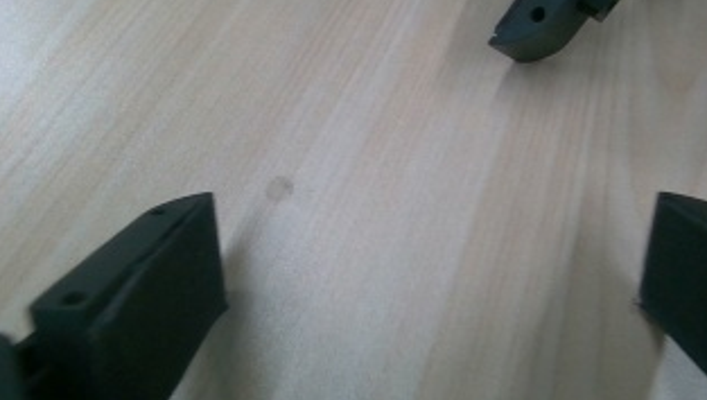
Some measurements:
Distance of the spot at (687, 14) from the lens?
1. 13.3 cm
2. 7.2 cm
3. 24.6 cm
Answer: 1. 13.3 cm
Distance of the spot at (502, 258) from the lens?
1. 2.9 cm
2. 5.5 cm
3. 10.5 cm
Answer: 3. 10.5 cm
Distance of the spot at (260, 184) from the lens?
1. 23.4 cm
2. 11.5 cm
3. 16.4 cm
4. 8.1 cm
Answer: 2. 11.5 cm
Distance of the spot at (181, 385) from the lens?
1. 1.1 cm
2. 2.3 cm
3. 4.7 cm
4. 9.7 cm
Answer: 4. 9.7 cm
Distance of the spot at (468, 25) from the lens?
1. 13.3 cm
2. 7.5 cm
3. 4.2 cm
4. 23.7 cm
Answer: 1. 13.3 cm
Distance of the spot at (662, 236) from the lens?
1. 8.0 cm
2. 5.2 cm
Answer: 1. 8.0 cm
